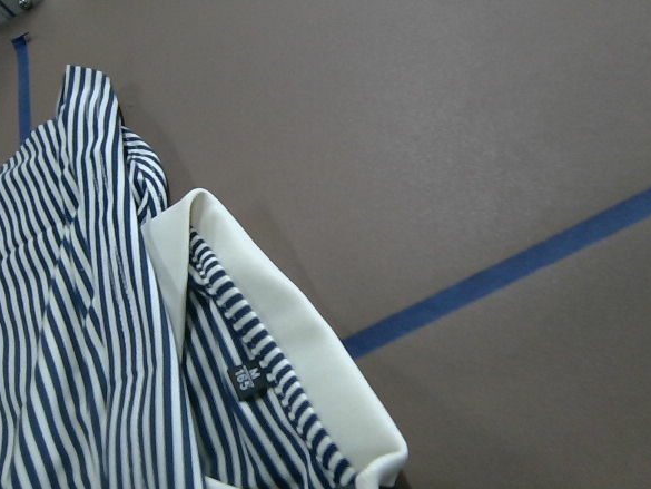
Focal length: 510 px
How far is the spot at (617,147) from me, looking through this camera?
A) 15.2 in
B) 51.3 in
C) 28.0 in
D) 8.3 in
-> D
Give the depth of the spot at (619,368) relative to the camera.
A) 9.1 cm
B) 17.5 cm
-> B
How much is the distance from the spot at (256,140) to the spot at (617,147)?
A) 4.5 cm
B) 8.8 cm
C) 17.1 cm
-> C
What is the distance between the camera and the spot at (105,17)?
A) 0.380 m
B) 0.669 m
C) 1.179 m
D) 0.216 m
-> A
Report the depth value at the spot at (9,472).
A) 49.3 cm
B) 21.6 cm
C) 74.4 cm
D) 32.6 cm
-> B
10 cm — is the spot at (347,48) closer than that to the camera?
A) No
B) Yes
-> A
